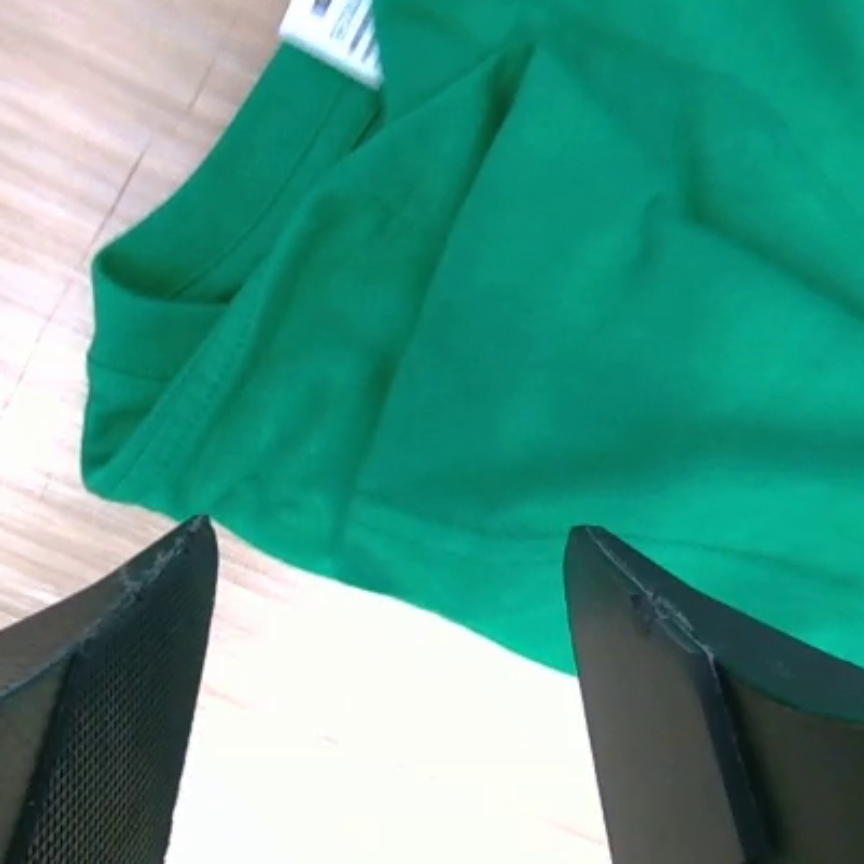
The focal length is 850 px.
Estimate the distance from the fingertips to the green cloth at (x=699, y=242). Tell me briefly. 10.0cm.
